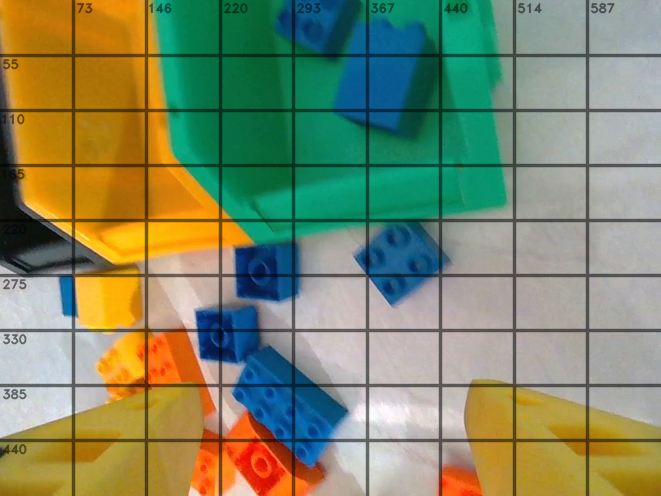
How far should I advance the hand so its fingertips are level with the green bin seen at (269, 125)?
approx. 151 millimeters
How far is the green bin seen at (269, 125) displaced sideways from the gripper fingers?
left: 32 millimeters
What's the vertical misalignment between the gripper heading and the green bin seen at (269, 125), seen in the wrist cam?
up: 37 millimeters
